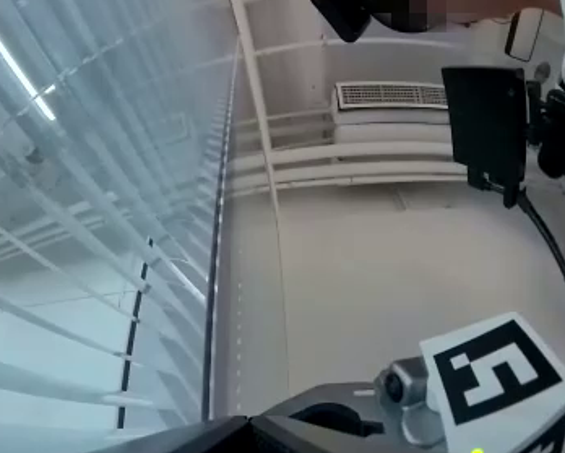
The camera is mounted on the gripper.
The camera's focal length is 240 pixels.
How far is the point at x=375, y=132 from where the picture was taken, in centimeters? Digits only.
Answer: 144.1
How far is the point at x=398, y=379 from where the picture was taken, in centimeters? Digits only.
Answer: 11.2
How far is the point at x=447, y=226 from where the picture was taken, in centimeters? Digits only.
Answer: 165.1
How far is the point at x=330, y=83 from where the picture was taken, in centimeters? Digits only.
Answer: 150.1
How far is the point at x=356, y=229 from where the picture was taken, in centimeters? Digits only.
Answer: 164.8
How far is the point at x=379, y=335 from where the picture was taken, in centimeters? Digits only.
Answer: 125.0
